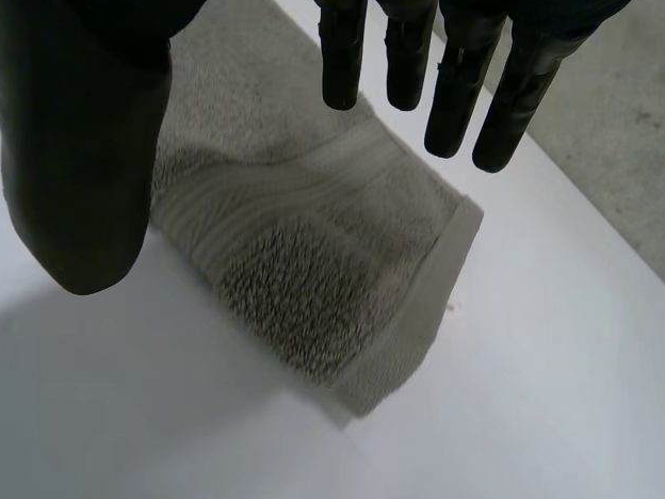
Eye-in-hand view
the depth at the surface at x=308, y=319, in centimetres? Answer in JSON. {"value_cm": 18.2}
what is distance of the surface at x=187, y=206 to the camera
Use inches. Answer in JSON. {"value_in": 7.0}
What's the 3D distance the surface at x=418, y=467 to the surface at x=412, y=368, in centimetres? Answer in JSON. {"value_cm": 4.4}
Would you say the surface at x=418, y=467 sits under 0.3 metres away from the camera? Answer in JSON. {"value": true}
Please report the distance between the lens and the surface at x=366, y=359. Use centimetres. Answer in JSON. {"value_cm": 18.8}
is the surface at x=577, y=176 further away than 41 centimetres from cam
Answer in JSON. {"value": true}
